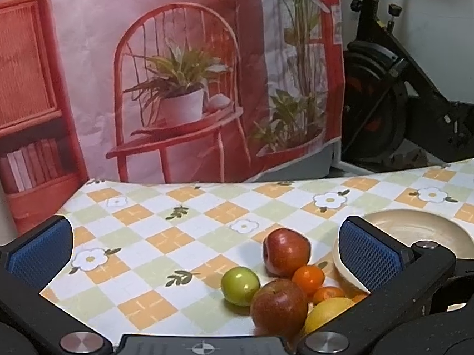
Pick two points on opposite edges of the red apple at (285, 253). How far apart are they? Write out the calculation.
Actual span ≈ 5.9 cm
Edges: (262, 253), (310, 253)
Apparent span = 310 - 262 = 48 px
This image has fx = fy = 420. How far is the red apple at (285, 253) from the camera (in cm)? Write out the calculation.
Depth = focal length * actual span / apparent span = 420 * 5.9 / 48 = 51.6 cm
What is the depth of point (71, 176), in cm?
100.6
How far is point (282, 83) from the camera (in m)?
1.379
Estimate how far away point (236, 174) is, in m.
1.340
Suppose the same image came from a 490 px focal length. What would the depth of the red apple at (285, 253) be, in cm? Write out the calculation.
Depth = focal length * actual span / apparent span = 490 * 5.9 / 48 = 60.2 cm
